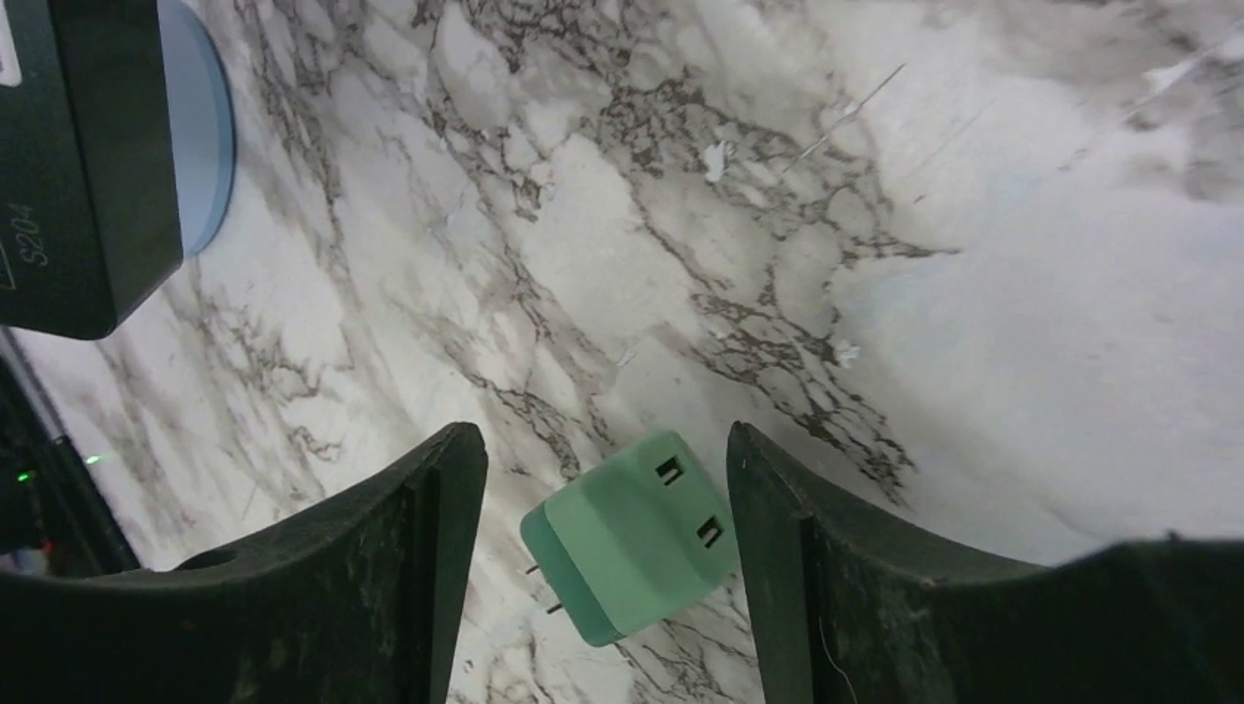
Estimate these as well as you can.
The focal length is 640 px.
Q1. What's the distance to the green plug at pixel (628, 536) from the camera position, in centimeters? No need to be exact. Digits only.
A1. 16

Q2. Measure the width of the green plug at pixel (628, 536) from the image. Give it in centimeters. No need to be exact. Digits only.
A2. 5

